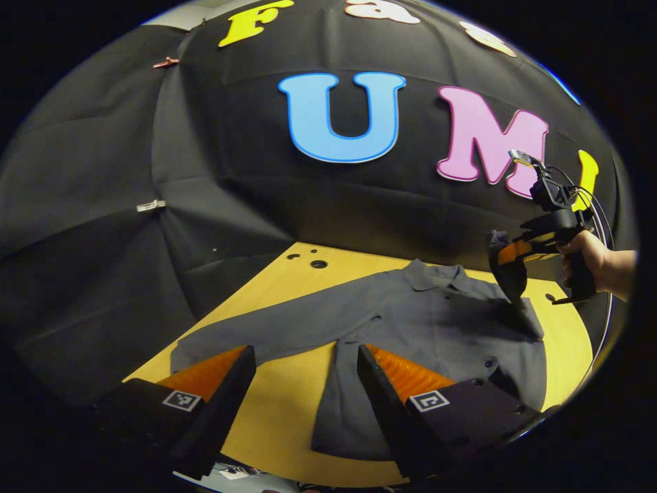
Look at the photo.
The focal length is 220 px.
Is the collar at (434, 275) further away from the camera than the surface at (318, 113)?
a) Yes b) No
a

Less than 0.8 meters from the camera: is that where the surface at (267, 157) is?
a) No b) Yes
b

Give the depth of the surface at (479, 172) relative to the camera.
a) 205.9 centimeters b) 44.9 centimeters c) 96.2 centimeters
b

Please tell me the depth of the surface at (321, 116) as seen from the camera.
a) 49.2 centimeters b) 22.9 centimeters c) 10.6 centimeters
a

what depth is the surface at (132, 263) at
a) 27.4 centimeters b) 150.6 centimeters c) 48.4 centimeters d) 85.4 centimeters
c

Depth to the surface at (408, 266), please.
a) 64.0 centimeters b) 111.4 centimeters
a

